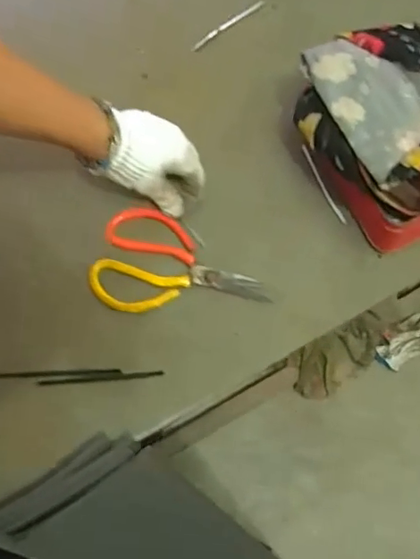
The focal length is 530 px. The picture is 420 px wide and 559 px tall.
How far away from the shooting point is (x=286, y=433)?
3.362ft

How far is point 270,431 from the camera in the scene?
1.028 metres

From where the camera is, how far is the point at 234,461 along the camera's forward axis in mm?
1010

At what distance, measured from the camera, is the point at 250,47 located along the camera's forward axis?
674mm

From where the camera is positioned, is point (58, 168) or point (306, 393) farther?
point (306, 393)

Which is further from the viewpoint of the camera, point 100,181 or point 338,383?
point 338,383

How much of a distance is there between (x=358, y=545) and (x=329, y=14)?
0.937 meters

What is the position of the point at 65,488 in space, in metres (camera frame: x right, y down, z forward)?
(-0.131, 0.192, 0.476)

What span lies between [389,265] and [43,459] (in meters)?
0.409

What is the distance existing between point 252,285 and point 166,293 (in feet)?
0.292

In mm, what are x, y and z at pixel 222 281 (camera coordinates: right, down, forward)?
(15, 4, 554)

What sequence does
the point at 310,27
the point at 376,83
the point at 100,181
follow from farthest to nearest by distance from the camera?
the point at 310,27 > the point at 100,181 > the point at 376,83

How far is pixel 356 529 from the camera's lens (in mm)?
1012

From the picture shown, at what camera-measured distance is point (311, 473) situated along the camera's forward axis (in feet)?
3.253

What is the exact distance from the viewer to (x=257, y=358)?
526 mm

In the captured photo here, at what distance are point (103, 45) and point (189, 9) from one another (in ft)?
0.374

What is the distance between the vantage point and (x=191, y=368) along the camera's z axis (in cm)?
53.3

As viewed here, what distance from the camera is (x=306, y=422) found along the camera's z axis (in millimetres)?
1028

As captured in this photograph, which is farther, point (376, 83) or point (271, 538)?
point (271, 538)

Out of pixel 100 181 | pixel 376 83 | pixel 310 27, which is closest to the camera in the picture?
pixel 376 83

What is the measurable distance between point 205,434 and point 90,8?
71.3 centimetres

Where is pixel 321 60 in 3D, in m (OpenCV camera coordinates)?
(0.107, -0.203, 0.515)

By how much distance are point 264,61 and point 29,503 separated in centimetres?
55.2
